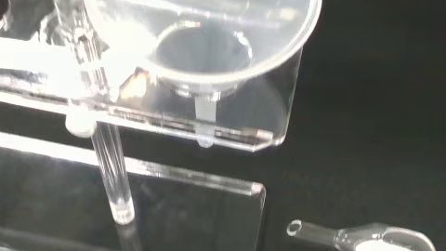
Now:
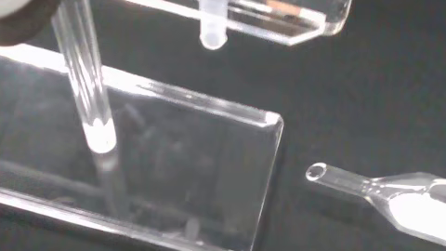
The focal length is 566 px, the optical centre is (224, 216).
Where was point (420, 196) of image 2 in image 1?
[378, 242]
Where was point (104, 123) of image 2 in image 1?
[125, 200]
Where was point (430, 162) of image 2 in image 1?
[385, 214]
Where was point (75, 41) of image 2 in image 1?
[108, 143]
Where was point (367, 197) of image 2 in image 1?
[336, 245]
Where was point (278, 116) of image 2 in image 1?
[261, 186]
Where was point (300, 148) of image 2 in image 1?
[280, 209]
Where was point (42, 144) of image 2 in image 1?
[76, 220]
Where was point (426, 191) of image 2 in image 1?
[382, 238]
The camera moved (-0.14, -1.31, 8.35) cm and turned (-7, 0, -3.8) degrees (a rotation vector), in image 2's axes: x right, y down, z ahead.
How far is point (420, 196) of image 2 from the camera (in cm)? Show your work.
In image 1: (378, 242)
Lens distortion: small
Without the rotation = (378, 242) rotated by (7, 0, 3.8) degrees = (378, 183)
Shift in x = 378 - 420 = -42 px
Pixels from centre = 378 - 224 = 154 px
Depth = (focal length × move right - pixels from centre × move ahead) / shift = (566 × (-0.14) - 154 × 8.35) / (-42) = (-79.24 - 1285.9) / (-42) = -1365.14 / (-42) = 32.5 cm
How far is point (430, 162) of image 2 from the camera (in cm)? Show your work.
In image 1: (385, 214)
Lens distortion: small
Without the rotation = (385, 214) rotated by (7, 0, 3.8) degrees = (388, 155)
Shift in x = 388 - 430 = -42 px
Pixels from centre = 388 - 224 = 164 px
Depth = (focal length × move right - pixels from centre × move ahead) / shift = (566 × (-0.14) - 164 × 8.35) / (-42) = (-79.24 - 1369.4) / (-42) = -1448.64 / (-42) = 34.5 cm
